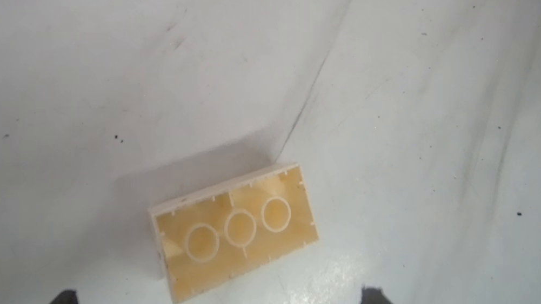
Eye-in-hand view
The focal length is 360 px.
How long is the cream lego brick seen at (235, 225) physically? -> Approx. 62 mm.
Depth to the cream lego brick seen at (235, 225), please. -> Approx. 140 mm.
